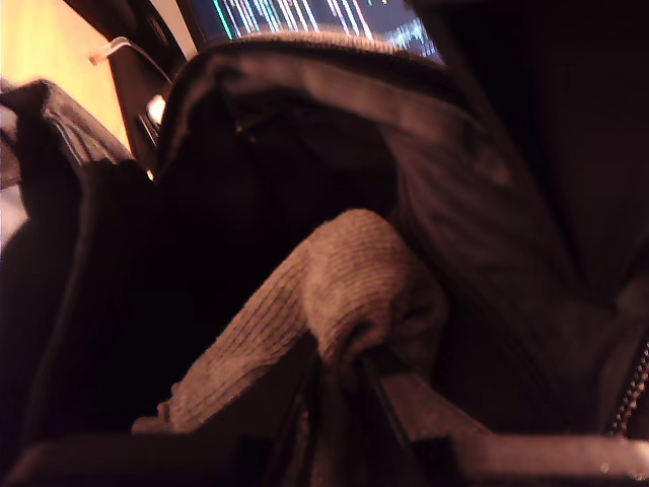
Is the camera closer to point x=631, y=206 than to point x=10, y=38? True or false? true
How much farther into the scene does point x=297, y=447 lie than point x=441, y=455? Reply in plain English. With point x=441, y=455 set to zero depth, point x=297, y=447 sits at 3.3 cm.
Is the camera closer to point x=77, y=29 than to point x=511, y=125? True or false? false
